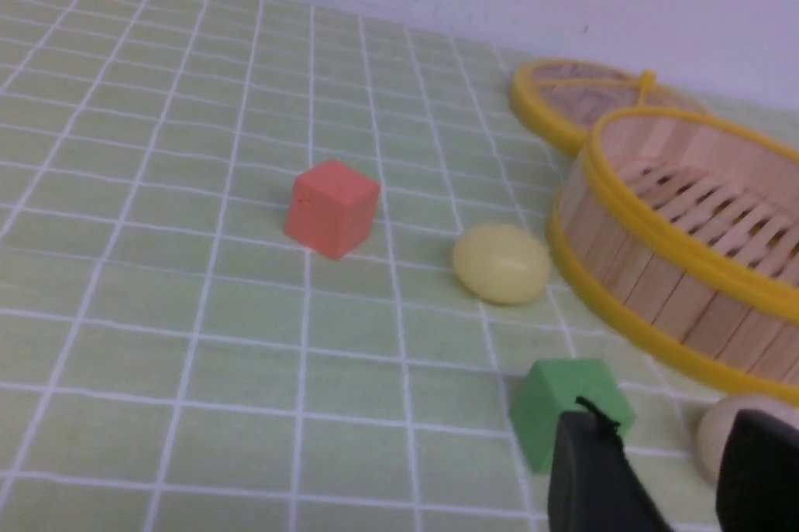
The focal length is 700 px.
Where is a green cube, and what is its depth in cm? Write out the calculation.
Position in the image: (561, 380)
Endpoints: (514, 429), (615, 382)
Span in the image = √((615 - 514)² + (429 - 382)²) = 111 px
True span ≈ 4.9 cm
Distance = focal length · true span / span in the image = 700 · 4.9 / 111 = 30.9 cm
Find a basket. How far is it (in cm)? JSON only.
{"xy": [691, 248], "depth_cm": 35.6}
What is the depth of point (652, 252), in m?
0.369
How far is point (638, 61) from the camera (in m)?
0.784
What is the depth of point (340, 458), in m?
0.278
